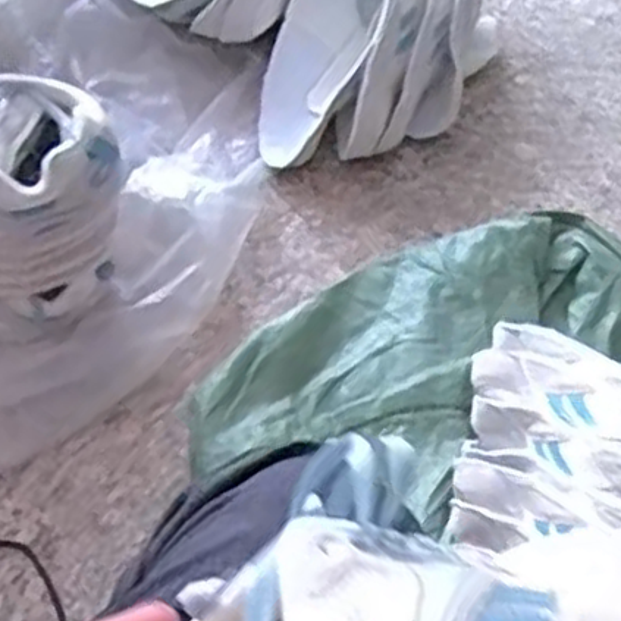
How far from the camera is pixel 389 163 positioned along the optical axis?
1.057m

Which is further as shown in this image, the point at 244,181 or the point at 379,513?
the point at 244,181

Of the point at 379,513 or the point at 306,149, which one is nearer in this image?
the point at 379,513

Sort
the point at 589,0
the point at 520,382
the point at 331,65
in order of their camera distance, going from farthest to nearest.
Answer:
the point at 589,0 > the point at 331,65 > the point at 520,382

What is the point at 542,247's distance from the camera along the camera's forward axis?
952 mm

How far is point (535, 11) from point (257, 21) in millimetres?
340

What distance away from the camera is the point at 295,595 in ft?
0.950

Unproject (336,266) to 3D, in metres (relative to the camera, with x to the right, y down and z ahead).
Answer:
(0.027, -0.044, 1.000)

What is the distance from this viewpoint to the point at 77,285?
0.903m

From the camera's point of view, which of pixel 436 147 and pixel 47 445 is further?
pixel 436 147

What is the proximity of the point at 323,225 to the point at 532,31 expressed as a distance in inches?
14.73

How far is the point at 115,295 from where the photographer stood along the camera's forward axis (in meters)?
0.940

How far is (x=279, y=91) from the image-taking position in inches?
42.46

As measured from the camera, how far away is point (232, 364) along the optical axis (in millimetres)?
891

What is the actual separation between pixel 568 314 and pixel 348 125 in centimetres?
29.3

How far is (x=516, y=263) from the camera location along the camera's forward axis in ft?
3.112

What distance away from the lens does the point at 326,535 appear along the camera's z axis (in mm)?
312

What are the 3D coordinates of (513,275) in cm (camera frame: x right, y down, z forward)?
(19.7, -3.4, 94.6)

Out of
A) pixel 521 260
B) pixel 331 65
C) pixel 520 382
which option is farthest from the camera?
pixel 331 65

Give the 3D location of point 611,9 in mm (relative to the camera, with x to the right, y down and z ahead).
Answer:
(361, -361, 1176)

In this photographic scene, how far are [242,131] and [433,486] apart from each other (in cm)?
45.5

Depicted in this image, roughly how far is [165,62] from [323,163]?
227mm

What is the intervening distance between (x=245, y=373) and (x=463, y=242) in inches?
10.00
